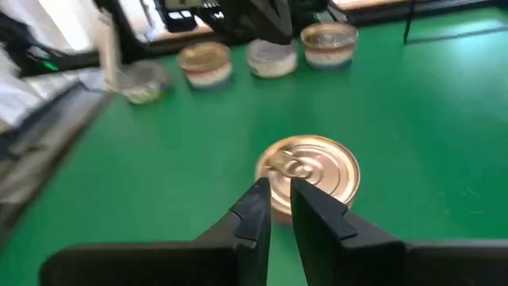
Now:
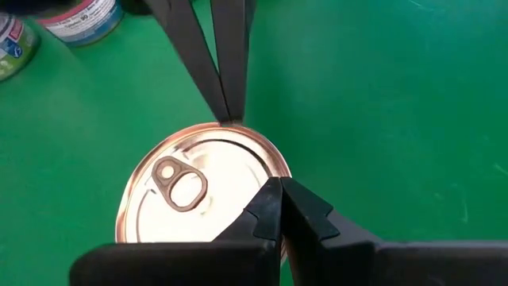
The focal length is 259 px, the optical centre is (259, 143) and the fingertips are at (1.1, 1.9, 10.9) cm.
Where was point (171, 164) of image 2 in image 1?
[280, 156]
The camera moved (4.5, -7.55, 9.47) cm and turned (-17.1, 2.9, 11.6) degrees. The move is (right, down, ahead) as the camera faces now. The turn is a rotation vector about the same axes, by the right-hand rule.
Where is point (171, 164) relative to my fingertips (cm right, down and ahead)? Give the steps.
In image 1: (280, 156)
Lens distortion: small
Without the rotation = (280, 156) rotated by (17.1, -2.9, -11.6) degrees = (262, 75)
Parallax in x = 262 − 171 = 91 px
Pixels from centre = 262 − 259 = 3 px
Depth = (focal length × move right − pixels from centre × move ahead) ÷ parallax = (259 × 4.5 − 3 × 9.47) ÷ 91 = (1165.5 − 28.41) ÷ 91 = 1137.09 ÷ 91 = 12.5 cm
Right of the camera = (x − centre x) × depth ÷ focal length = (171 − 259) × 12.5 ÷ 259 = -4.2 cm
Down from the camera = (y − centre y) × depth ÷ focal length = (164 − 143) × 12.5 ÷ 259 = 1.0 cm
Offset = (right, down, depth) − fingertips = (-4.2, 1.0, 12.5) − (1.1, 1.9, 10.9) = (-5.3, -0.9, 1.6) cm
Between the fingers? no
